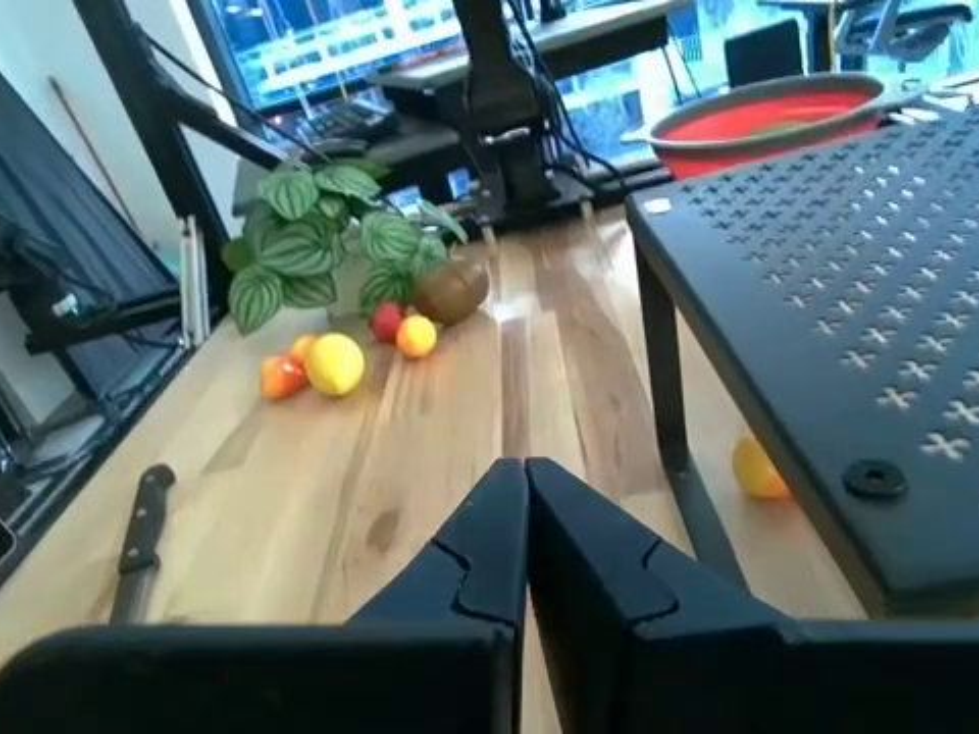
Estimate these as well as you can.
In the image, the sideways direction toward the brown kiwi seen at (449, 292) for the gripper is left.
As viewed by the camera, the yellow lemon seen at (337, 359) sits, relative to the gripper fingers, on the left.
